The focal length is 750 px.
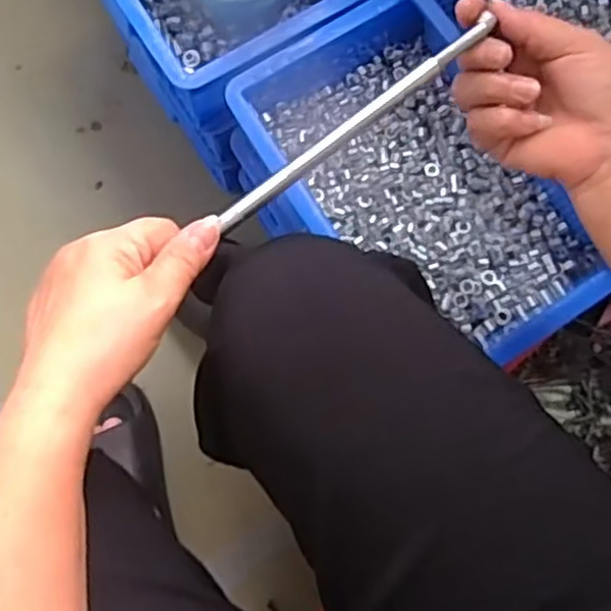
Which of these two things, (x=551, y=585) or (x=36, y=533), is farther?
(x=551, y=585)

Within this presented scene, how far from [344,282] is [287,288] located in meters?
0.03

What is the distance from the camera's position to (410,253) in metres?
0.66

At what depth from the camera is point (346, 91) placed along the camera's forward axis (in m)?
0.69

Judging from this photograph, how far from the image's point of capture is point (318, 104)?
681 mm

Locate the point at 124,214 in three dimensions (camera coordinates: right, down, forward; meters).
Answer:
(-0.225, -0.116, 0.920)

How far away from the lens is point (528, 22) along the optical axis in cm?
40.3

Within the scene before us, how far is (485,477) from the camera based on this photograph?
0.41 meters

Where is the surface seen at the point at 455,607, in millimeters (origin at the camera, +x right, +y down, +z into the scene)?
(73, 143, 410)

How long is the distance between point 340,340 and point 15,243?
636 millimetres

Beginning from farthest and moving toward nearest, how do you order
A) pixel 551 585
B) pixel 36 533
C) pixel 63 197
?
pixel 63 197, pixel 551 585, pixel 36 533

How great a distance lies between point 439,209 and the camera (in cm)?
67.0

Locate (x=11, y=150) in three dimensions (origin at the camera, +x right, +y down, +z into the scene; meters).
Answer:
(-0.373, -0.198, 0.920)

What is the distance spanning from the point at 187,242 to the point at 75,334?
0.08 meters

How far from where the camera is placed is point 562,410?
75.4cm

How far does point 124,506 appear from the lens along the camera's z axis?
18.97 inches

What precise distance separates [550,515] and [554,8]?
0.48 m

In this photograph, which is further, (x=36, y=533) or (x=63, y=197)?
(x=63, y=197)

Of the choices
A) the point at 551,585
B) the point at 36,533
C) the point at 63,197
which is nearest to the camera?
the point at 36,533

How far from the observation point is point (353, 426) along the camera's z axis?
0.41 meters

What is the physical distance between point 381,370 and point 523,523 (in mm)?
103

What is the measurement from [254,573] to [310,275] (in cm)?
55.9
